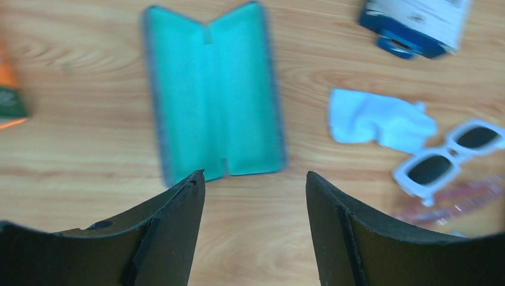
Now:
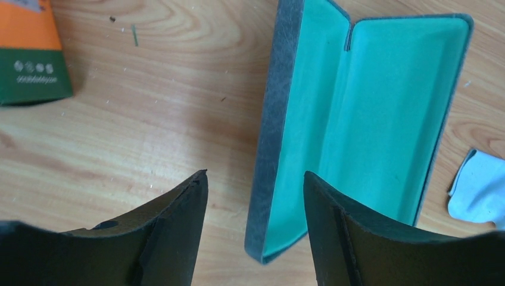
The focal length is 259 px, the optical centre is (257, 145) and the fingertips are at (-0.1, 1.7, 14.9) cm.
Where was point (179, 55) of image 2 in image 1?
[99, 75]
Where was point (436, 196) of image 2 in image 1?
[319, 130]
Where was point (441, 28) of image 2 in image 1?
[248, 13]
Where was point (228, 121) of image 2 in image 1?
[142, 110]
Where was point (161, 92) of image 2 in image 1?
[91, 102]
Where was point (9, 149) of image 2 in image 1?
out of view
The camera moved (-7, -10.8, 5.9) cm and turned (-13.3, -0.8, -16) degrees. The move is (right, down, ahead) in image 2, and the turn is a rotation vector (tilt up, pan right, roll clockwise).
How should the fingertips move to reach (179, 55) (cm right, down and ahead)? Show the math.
Match in image 1: (99, 75)
Lens distortion: small
With the camera's turn undone = (99, 75) rotated by (13.3, 0.8, 16) degrees = (123, -41)
Parallax in y = -41 - 55 = -96 px
Pixels from centre = -41 - 145 = -186 px
Depth = (focal length * move down - pixels from centre * move ahead) / parallax = (259 * (-10.8) - (-186) * 5.9) / (-96) = (-2797.2 - (-1097.4)) / (-96) = -1699.8 / (-96) = 17.7 cm
Right of the camera = (x - centre x) * depth / focal length = (179 - 257) * 17.7 / 259 = -5.3 cm
Down from the camera = (y - centre y) * depth / focal length = (55 - 145) * 17.7 / 259 = -6.2 cm
From the fingertips = (right, down, depth) - fingertips = (-5.3, -6.2, 17.7) - (-0.1, 1.7, 14.9) = (-5.2, -7.9, 2.8) cm
Would the fingertips close on that exact spot? no
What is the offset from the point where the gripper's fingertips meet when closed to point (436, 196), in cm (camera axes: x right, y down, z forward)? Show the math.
Match in image 1: (319, 130)
Lens distortion: small
With the camera's turn undone = (319, 130) rotated by (13.3, 0.8, 16) degrees = (335, 88)
Parallax in y = 88 - 196 = -108 px
Pixels from centre = 88 - 145 = -57 px
Depth = (focal length * move down - pixels from centre * move ahead) / parallax = (259 * (-10.8) - (-57) * 5.9) / (-108) = (-2797.2 - (-336.3)) / (-108) = -2460.9 / (-108) = 22.8 cm
Right of the camera ≈ 16.1 cm
Down from the camera ≈ 4.6 cm
From the fingertips = (right, down, depth) - fingertips = (16.1, 4.6, 22.8) - (-0.1, 1.7, 14.9) = (16.2, 2.9, 7.9) cm
Would the fingertips close on that exact spot? no
